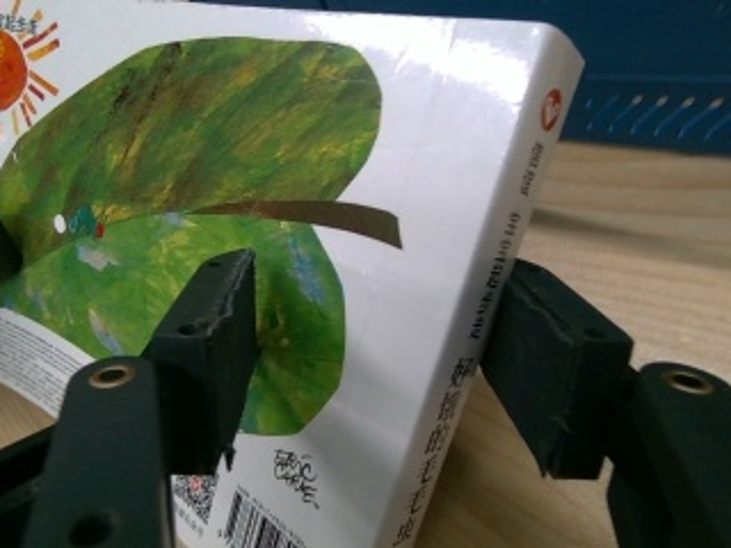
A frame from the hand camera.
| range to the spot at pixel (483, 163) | 7.5 cm. |
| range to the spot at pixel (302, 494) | 9.2 cm. |
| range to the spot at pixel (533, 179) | 8.1 cm. |
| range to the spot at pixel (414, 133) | 7.9 cm. |
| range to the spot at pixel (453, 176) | 7.7 cm. |
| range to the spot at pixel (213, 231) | 9.9 cm. |
